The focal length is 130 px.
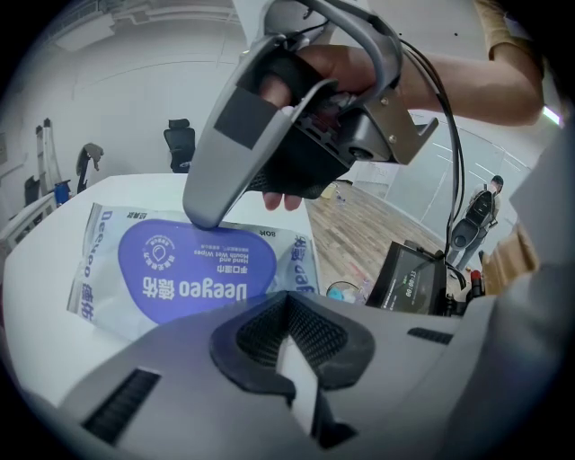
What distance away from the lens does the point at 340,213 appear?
2.16 meters

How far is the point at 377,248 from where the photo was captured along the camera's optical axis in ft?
5.12

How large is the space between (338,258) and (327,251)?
5.37 inches

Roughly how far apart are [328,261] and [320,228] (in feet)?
1.78

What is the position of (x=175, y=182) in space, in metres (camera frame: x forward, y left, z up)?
(0.332, 0.335, 0.138)

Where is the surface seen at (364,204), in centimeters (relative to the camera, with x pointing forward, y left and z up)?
(270.3, -169.4, 52.5)

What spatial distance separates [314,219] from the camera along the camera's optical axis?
1873 millimetres

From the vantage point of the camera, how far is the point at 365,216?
224.9cm

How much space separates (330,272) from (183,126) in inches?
109.88

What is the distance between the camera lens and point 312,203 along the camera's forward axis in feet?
7.50

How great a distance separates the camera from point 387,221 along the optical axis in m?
2.25

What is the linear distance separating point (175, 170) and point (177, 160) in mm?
155

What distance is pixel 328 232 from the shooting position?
1.68 m

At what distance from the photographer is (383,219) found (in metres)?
2.28

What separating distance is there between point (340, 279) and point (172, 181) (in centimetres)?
131.2

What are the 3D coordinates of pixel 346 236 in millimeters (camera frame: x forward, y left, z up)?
(1657, -767, -108)

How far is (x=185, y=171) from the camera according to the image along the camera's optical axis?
1579mm
